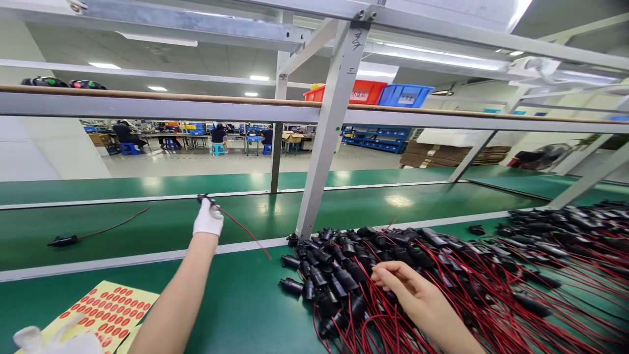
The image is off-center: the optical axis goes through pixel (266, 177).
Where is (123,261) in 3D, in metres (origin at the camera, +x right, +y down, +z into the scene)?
(-0.409, 0.319, 0.445)

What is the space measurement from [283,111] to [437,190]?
71.86 inches

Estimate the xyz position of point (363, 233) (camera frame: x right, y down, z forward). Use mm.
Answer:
(313, 239, 501)

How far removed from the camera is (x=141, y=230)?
2.222 feet

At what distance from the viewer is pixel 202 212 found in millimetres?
414

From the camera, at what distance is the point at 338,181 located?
6524 mm

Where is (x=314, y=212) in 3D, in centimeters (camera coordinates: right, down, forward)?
(15.2, 14.6, 48.5)

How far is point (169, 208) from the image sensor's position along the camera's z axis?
77.9 cm

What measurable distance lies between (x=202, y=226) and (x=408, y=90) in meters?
0.668

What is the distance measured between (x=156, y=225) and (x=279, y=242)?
0.572 m

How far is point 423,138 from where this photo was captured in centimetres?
247.8

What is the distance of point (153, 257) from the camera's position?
46.6 centimetres

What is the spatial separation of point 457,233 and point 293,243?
2.491 feet

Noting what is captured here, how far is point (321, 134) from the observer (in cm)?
36.0

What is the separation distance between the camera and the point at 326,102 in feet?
1.091

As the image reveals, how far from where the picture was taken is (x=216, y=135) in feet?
14.075
